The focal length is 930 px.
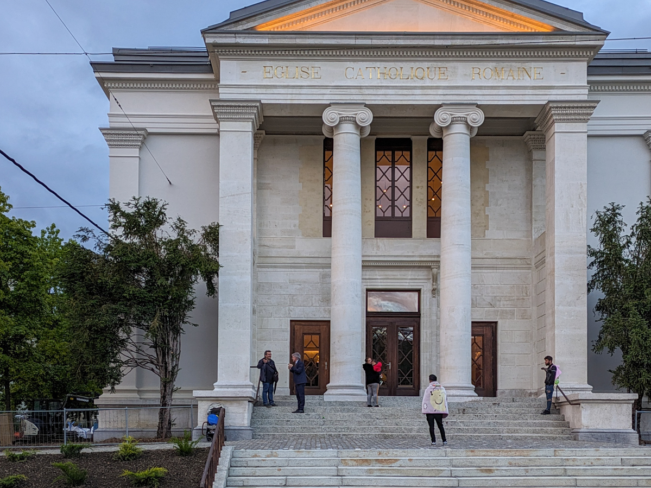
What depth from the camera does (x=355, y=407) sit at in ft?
81.0

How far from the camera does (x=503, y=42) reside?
1039 inches

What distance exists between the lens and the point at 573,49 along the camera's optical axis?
2641 cm

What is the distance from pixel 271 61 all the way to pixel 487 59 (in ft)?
20.5

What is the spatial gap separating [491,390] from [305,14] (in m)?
12.8

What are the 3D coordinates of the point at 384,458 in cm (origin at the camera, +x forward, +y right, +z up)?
(1823, 116, -419)

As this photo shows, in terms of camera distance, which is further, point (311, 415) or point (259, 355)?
point (259, 355)

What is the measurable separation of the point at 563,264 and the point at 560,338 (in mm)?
2077

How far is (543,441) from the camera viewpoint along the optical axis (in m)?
20.9

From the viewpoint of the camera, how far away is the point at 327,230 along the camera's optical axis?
30.1m

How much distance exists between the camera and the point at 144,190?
2974cm

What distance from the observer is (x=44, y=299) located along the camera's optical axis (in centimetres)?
3285

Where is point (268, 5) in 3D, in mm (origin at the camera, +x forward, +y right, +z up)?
(27358, -1662, 6972)

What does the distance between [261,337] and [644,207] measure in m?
12.2

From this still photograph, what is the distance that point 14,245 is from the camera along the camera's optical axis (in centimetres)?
3263

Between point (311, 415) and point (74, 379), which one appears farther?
point (74, 379)

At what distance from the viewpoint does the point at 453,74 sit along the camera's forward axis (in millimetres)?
26924

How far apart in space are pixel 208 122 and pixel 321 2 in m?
5.41

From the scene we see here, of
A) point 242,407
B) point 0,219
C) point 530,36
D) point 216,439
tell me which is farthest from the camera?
point 0,219

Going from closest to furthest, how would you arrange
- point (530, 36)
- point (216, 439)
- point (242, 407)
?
point (216, 439), point (242, 407), point (530, 36)

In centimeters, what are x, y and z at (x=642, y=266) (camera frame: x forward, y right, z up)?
(2526, 872, -63)

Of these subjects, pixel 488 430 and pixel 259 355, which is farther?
pixel 259 355

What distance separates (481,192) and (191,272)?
1023 cm
